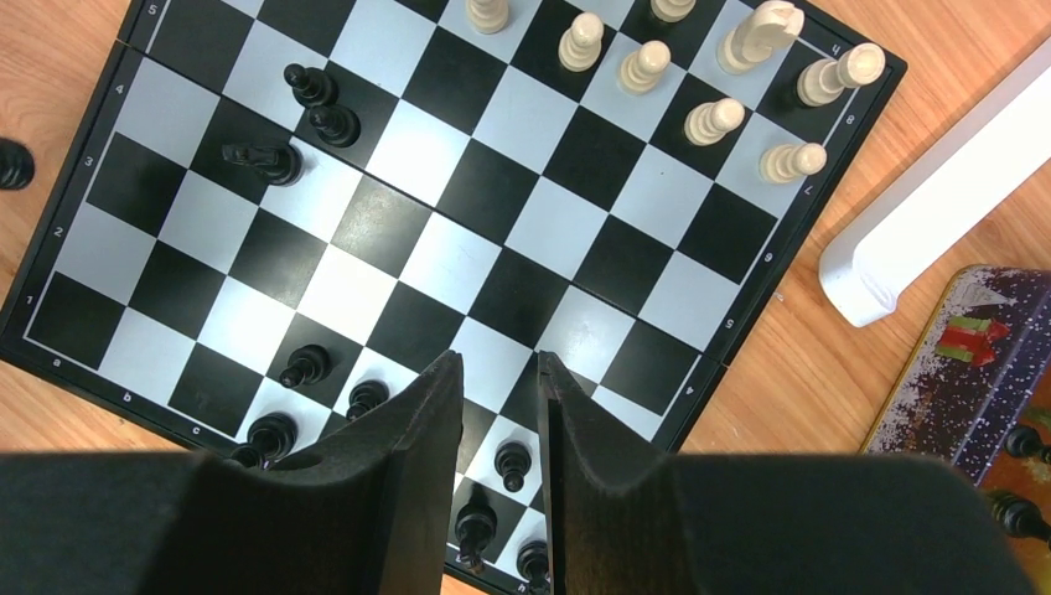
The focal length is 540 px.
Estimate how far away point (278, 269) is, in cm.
21.8
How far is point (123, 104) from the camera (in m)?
0.209
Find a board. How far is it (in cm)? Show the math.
Position in the image: (519, 226)
Opposite edges: (115, 43), (740, 342)
Size in the image = sqrt((740 - 115)^2 + (342 - 43)^2) = 693 px
True size ≈ 27.8 cm
Distance from the camera = focal length * true size / size in the image = 540 * 27.8 / 693 = 21.7 cm
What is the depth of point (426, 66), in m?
0.208
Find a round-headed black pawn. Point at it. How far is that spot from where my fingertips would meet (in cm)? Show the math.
Where the fingertips would meet: at (498, 365), depth ≈ 14.9 cm
Round-headed black pawn: at (362, 397), depth ≈ 22.0 cm
Forward = object depth - fingertip depth = 22.0 - 14.9 = 7.1 cm
Right of the fingertips ≈ -5.9 cm
Down from the fingertips ≈ 2.3 cm
Straight-line distance = sqrt(forward^2 + right^2 + down^2) = sqrt(7.1^2 + (-5.9)^2 + 2.3^2) = 9.5 cm
